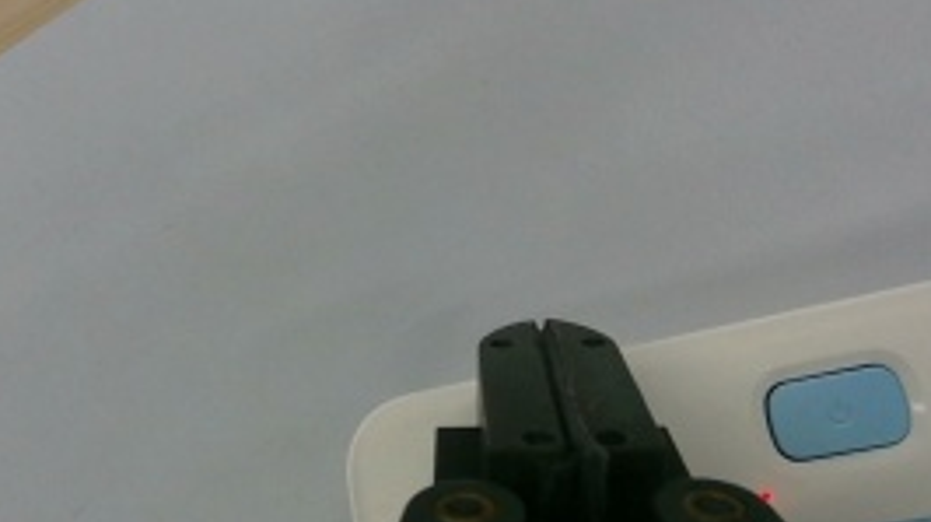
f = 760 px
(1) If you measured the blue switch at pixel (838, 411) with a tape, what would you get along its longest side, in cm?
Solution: 2cm.
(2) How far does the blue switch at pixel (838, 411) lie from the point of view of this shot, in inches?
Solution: 4in.
